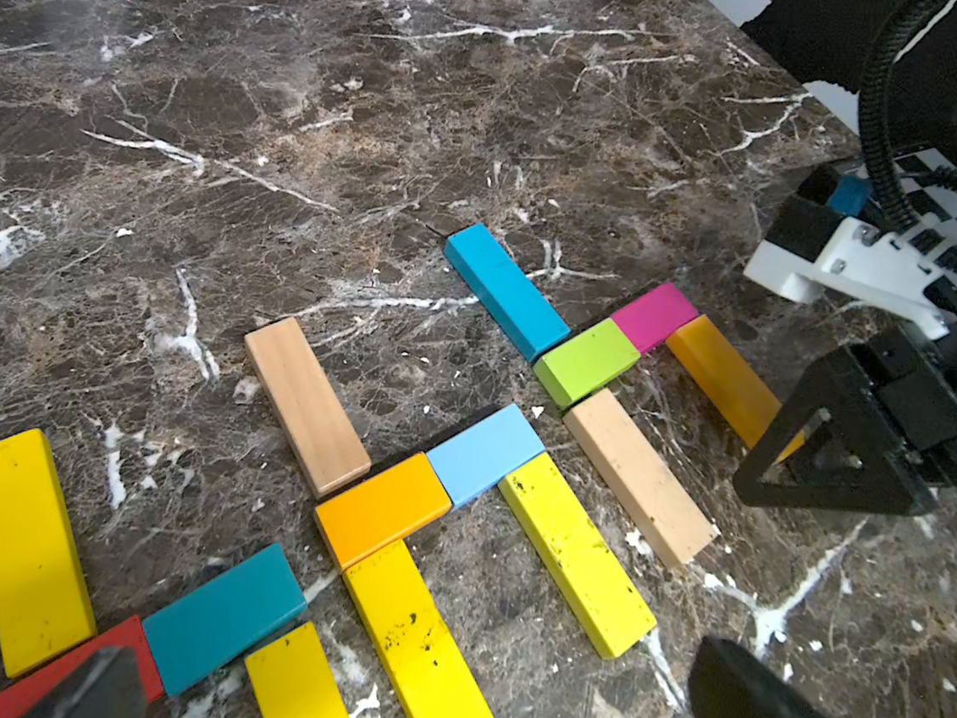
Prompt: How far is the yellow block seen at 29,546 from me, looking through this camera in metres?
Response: I'd estimate 0.234 meters.

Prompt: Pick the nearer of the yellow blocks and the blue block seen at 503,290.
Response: The yellow blocks, I think.

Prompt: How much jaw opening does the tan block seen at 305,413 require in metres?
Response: Around 0.030 meters, I'd say.

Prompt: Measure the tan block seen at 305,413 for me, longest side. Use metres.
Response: 0.091 meters, roughly.

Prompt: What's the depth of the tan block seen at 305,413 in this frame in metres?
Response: The camera is 0.285 meters from the tan block seen at 305,413.

